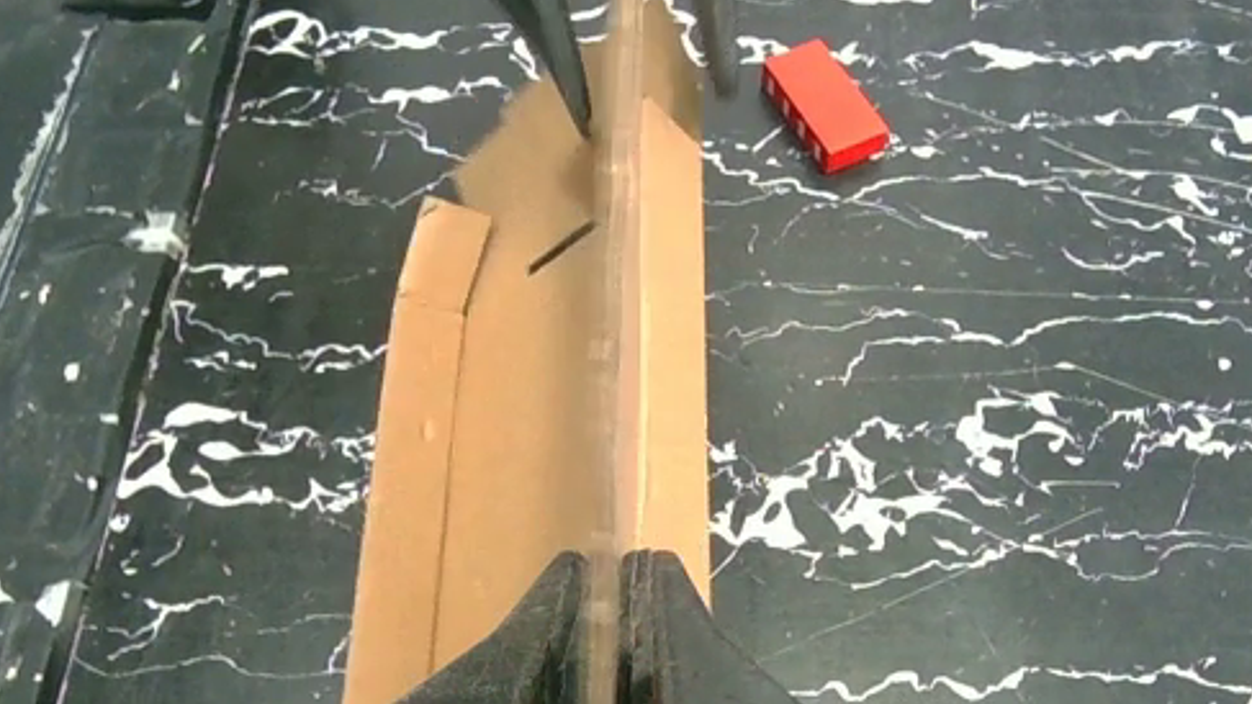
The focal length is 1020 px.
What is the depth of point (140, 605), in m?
0.351
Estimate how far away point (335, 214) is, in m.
0.419
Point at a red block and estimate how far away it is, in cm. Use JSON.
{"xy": [808, 86], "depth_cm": 42.5}
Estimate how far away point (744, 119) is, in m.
0.436
